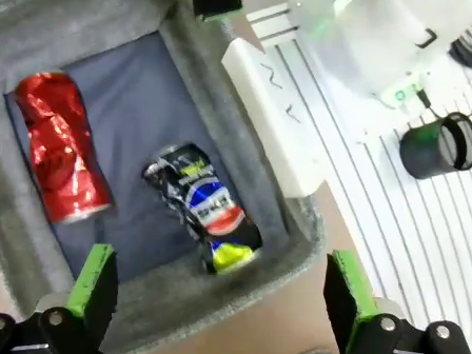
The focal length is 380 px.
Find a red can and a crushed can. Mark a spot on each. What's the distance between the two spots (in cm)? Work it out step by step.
Red can: pixel (63, 149), depth ≈ 28.9 cm
Crushed can: pixel (202, 203), depth ≈ 29.0 cm
Difference across the image ≈ 11.7 cm
Depth difference = 29.0 - 28.9 = 0.1 cm
Straight-line distance = √(difference across the image² + depth difference²) = √(11.7² + 0.1²) = 11.7 cm
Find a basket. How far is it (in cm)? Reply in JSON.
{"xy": [71, 11], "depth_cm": 32.2}
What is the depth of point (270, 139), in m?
0.282
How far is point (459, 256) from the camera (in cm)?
49.9
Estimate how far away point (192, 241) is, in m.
0.330
